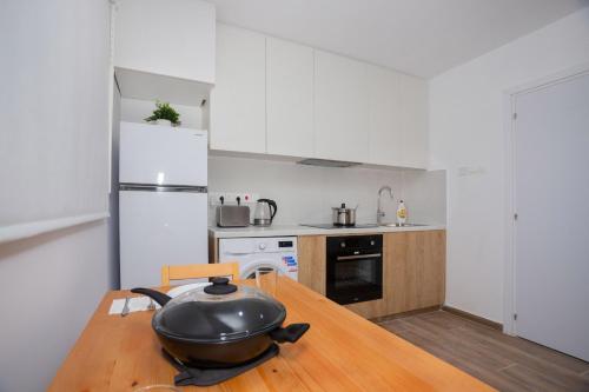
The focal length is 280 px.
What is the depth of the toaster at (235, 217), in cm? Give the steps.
Edges: (215, 216), (250, 216)
True size: about 29.2 cm
Size in pixels = 250 - 215 = 35 px
Depth = focal length * true size / size in pixels = 280 * 29.2 / 35 = 233.6 cm
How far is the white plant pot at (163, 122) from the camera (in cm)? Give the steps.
Edges: (154, 121), (172, 124)
True size: about 13.6 cm
Size in pixels = sqrt((172 - 154)^2 + (124 - 121)^2) = 18 px
Depth = focal length * true size / size in pixels = 280 * 13.6 / 18 = 211.6 cm
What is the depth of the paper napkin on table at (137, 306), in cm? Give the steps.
Edges: (108, 312), (159, 305)
True size: about 16.0 cm
Size in pixels = sqrt((159 - 108)^2 + (312 - 305)^2) = 51 px
Depth = focal length * true size / size in pixels = 280 * 16.0 / 51 = 87.8 cm
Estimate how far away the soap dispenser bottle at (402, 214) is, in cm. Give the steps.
Edges: (401, 199), (401, 226)
True size: about 31.4 cm
Size in pixels = 226 - 199 = 27 px
Depth = focal length * true size / size in pixels = 280 * 31.4 / 27 = 325.6 cm
